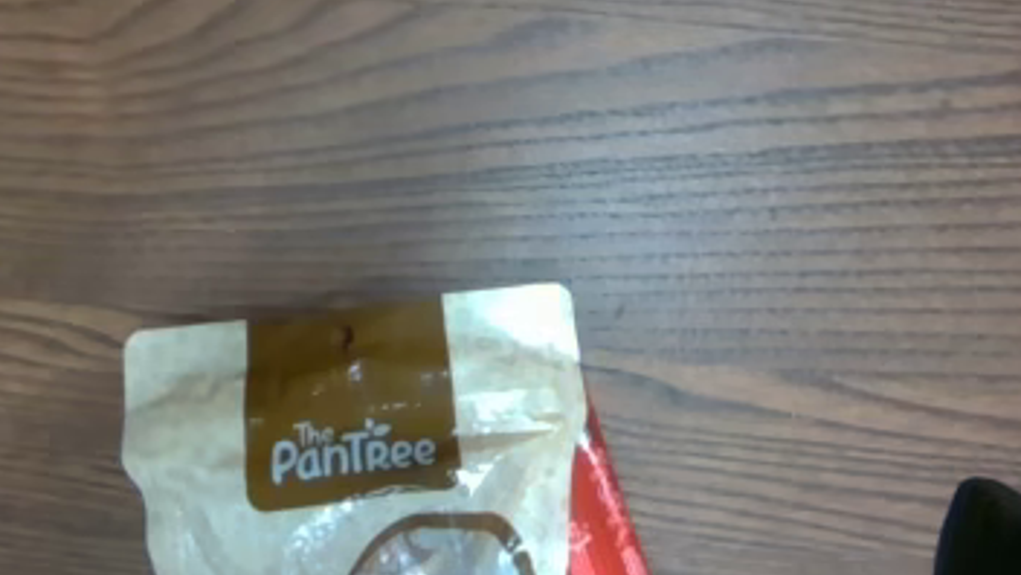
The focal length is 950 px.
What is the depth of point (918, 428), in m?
0.33
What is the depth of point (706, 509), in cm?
32.7
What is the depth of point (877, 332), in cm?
33.1
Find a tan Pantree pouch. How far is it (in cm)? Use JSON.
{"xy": [352, 434], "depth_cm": 30.7}
